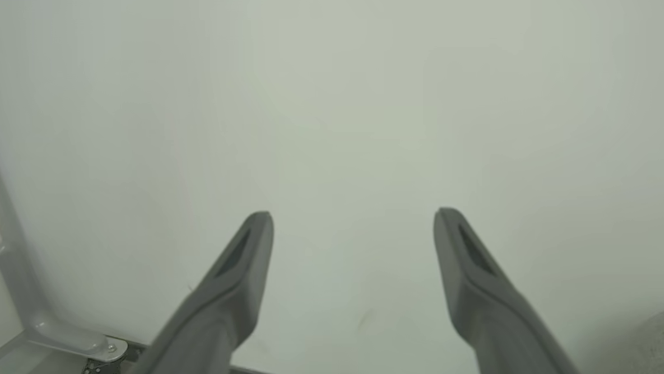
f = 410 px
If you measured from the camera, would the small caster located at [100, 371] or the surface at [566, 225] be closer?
surface at [566, 225]
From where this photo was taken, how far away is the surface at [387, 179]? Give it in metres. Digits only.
0.443
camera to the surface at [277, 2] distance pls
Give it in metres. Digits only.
0.409
